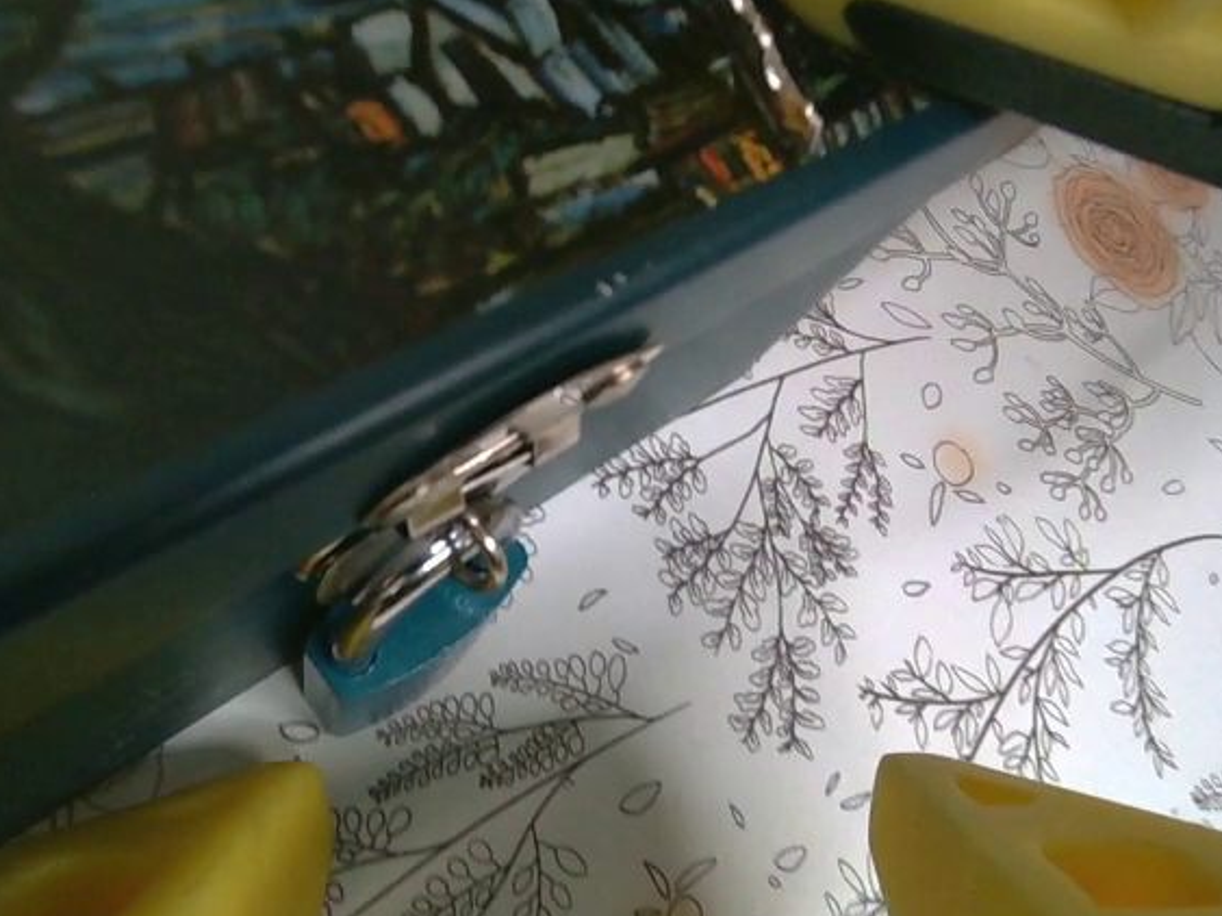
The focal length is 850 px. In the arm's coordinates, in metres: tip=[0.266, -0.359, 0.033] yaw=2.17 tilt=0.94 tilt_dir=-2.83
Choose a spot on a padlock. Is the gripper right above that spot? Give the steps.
Padlock: at (404, 632)
Going straight down, the gripper lands at: (554, 806)
Gap right in the image ≈ -0.024 m
Gap up in the image ≈ 0.014 m
Image right, in the arm's axes = (cos(yaw), sin(yaw)) = (cos(2.17), sin(2.17)) = (-0.564, 0.826)
Image up, in the arm's axes = (-sin(yaw), cos(yaw)) = (-0.826, -0.564)
Move = gap right × image right + gap up × image up = -0.024 × (-0.564, 0.826) + 0.014 × (-0.826, -0.564) = (0.002, -0.028) m
New position = tip + move = (0.266, -0.359) + (0.002, -0.028) = (0.268, -0.387) m
Distance to move = √(0.002² + (-0.028)²) = 0.028 m
Lined up (within 0.02 m)? 0.028 ≥ 0.02, so no
